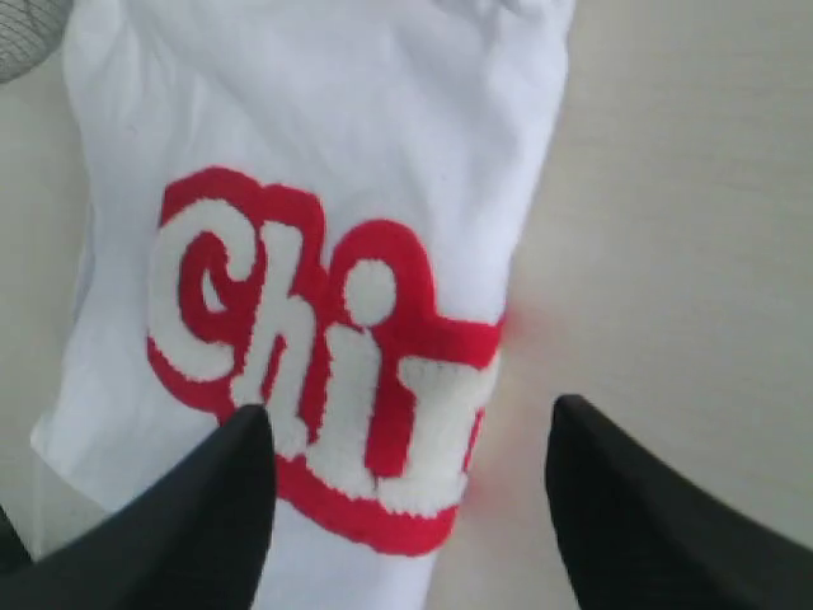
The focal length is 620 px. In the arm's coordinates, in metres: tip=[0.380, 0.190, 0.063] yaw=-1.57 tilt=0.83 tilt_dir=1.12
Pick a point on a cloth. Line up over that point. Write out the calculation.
Cloth: pixel (267, 242)
Spot straight below the gripper: (581, 401)
Gap right in the image ≈ -0.113 m
Gap up in the image ≈ 0.042 m
Image right, in the arm's axes = (cos(yaw), sin(yaw)) = (cos(-1.57), sin(-1.57)) = (0.001, -1.000)
Image up, in the arm's axes = (-sin(yaw), cos(yaw)) = (1.000, 0.001)
Move = gap right × image right + gap up × image up = -0.113 × (0.001, -1.000) + 0.042 × (1.000, 0.001) = (0.042, 0.113) m
Target = tip + move = (0.380, 0.190) + (0.042, 0.113) = (0.422, 0.303) m
Length of the move = √(0.042² + 0.113²) = 0.121 m
Already lined up (within 0.02 m)? 0.121 ≥ 0.02, so no
